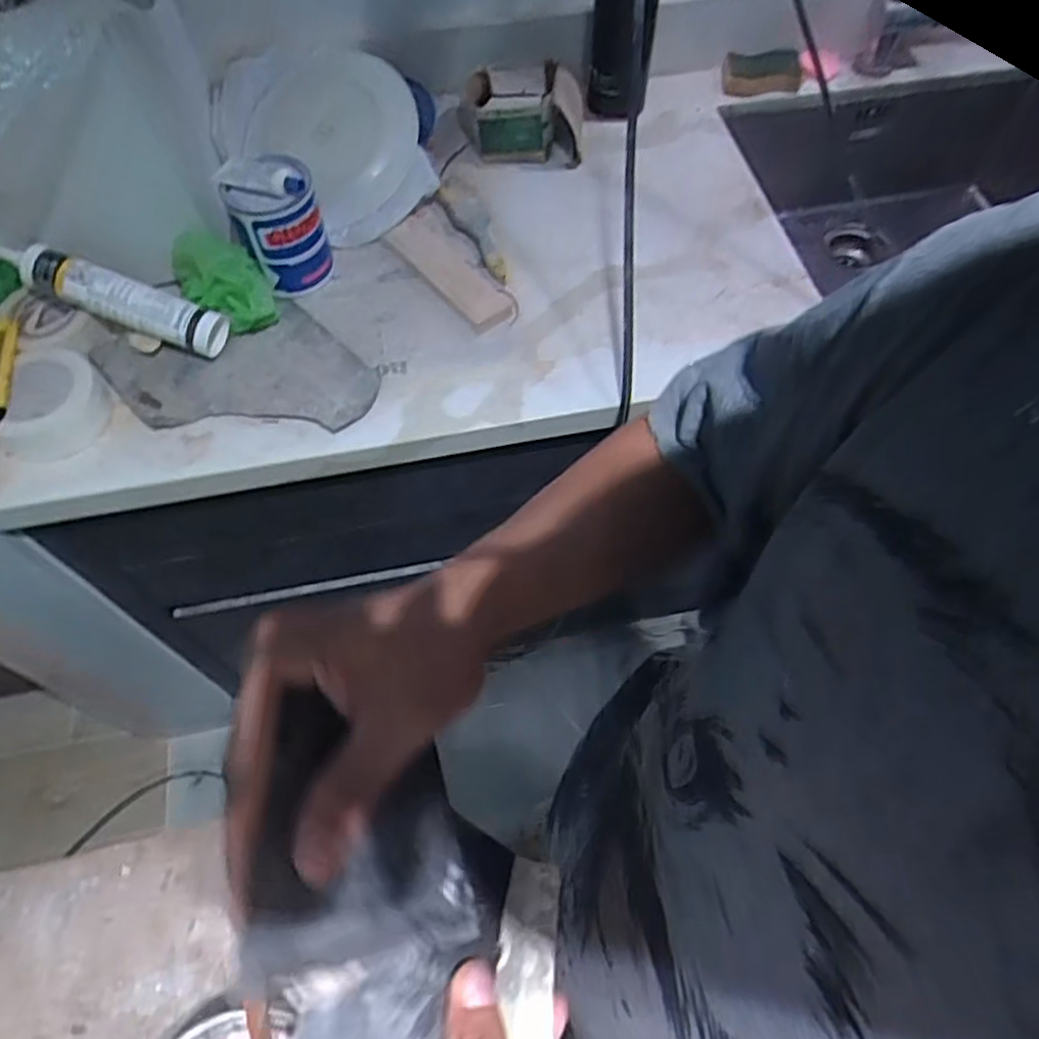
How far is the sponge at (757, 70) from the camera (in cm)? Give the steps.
Edge pixels: (721, 76), (803, 71)
Actual size ≈ 11.9 cm
Size in the image = sqrt((803 - 721)^2 + (76 - 71)^2) = 82 px
Focal length ≈ 730 px
Depth = focal length * actual size / size in the image = 730 * 11.9 / 82 = 105.9 cm
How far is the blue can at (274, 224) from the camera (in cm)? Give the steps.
Edge pixels: (256, 157), (296, 295)
Actual size ≈ 16.6 cm
Size in the image = sqrt((296 - 256)^2 + (295 - 157)^2) = 144 px
Depth = focal length * actual size / size in the image = 730 * 16.6 / 144 = 84.2 cm
